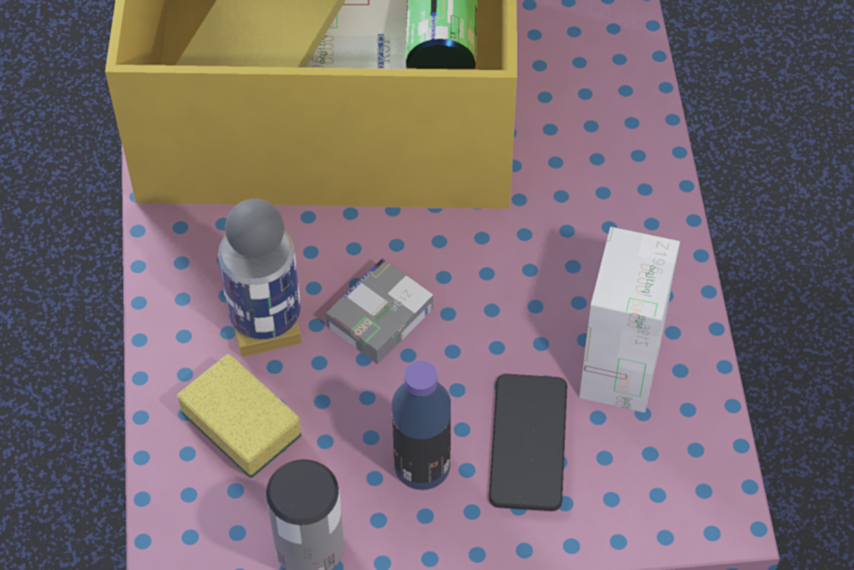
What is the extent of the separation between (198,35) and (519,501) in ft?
1.983

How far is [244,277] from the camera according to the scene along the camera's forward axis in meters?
1.831

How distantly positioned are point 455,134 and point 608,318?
277 millimetres

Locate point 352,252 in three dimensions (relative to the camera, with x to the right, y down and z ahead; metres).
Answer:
(-0.078, -0.034, 2.004)

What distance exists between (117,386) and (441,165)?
1.139 metres

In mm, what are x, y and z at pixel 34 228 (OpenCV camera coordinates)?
(-643, -92, 3120)

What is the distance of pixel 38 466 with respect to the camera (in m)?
2.882

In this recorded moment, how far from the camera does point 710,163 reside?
125.37 inches

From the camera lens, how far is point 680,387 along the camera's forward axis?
191.3 cm

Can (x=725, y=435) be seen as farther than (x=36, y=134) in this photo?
No

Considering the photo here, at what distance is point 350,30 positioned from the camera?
2.087m

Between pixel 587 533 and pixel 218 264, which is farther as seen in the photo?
pixel 218 264

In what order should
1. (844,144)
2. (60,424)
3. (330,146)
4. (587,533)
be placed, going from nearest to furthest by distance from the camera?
(587,533)
(330,146)
(60,424)
(844,144)

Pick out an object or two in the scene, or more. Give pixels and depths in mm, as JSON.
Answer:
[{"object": "box", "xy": [379, 311], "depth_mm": 1930}, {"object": "ball", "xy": [254, 228], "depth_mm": 1799}]

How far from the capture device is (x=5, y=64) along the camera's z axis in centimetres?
330.8

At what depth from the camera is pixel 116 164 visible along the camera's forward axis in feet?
10.466

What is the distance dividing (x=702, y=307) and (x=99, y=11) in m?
1.729

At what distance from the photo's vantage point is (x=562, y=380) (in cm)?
190.8
